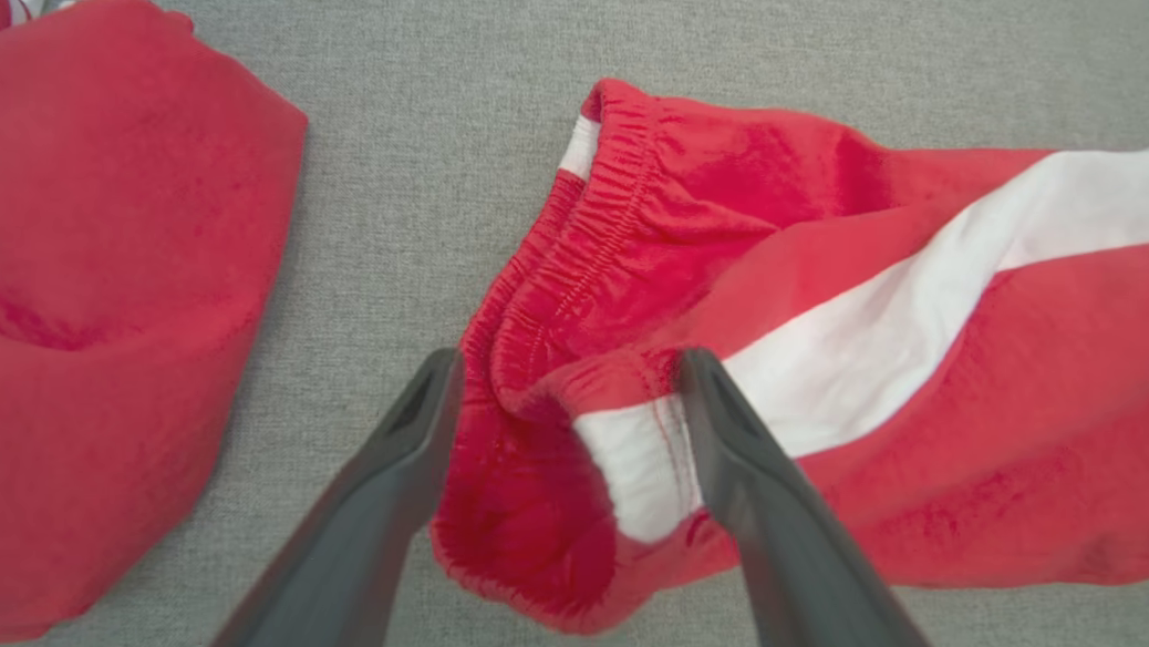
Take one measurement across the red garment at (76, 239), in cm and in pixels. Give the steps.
True size ≈ 15.0 cm
Edges: (76, 6), (76, 615)
Size in the image = 615 − 6 = 609 px
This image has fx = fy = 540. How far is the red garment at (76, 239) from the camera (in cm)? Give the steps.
Distance from the camera = focal length × true size ÷ size in the image = 540 × 15.0 ÷ 609 = 13.3 cm
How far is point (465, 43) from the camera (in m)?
0.202
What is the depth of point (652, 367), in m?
0.113
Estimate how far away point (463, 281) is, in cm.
17.9
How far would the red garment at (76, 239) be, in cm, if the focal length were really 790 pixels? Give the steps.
Distance from the camera = focal length × true size ÷ size in the image = 790 × 15.0 ÷ 609 = 19.5 cm
